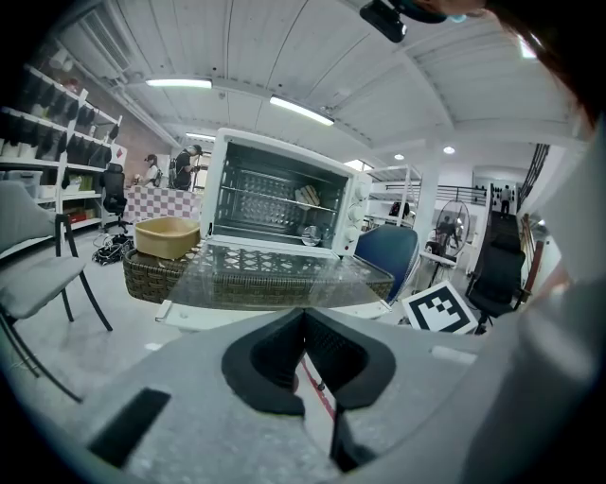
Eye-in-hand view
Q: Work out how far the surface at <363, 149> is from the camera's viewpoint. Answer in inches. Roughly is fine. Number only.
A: 134
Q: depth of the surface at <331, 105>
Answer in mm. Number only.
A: 2086
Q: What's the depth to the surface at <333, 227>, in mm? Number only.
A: 409
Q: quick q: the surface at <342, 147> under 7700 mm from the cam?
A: Yes
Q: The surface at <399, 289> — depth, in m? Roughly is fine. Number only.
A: 0.58
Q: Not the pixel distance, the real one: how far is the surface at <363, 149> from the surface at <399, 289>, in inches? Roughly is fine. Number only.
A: 160
